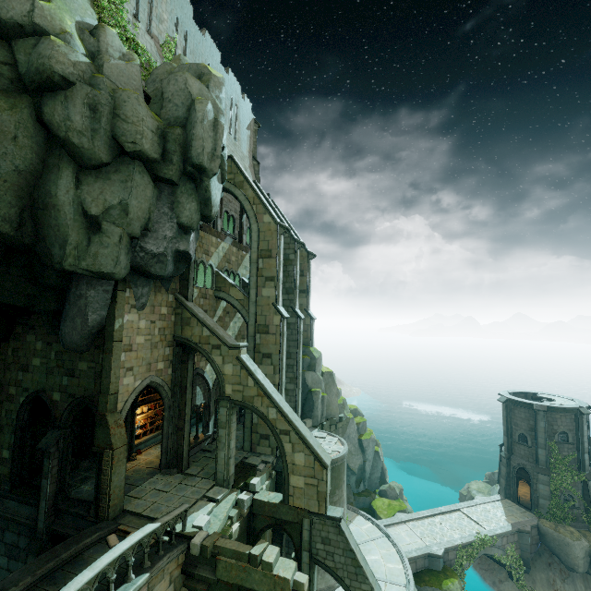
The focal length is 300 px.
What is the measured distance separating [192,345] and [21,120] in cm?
1221

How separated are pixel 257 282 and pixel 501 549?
29.5m

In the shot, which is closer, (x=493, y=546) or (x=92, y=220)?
(x=92, y=220)

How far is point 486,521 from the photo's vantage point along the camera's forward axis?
84.6 feet

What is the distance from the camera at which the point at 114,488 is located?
522 inches

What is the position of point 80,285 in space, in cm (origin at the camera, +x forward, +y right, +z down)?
(1339, -973, -44)

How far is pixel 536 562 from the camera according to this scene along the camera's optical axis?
24906 millimetres

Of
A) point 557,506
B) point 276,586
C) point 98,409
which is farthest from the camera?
point 557,506

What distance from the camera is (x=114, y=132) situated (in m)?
12.8

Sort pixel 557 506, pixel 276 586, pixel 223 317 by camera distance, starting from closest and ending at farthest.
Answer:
pixel 276 586, pixel 223 317, pixel 557 506

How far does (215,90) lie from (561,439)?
1648 inches

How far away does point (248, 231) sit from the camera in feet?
95.3

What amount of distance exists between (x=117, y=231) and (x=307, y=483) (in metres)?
15.0

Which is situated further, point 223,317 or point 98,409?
point 223,317

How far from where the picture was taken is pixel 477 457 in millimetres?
70875

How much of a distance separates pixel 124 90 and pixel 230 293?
12762mm

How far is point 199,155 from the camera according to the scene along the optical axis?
1470 cm

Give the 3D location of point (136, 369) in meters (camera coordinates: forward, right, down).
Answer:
(15.12, -8.15, 3.80)

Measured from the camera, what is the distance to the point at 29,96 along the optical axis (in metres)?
11.8

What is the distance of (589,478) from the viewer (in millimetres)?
25781

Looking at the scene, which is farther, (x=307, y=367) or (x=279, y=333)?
(x=307, y=367)

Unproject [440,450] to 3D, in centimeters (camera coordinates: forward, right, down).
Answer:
(7900, 3864, 4135)

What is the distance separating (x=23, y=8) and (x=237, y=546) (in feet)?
72.6
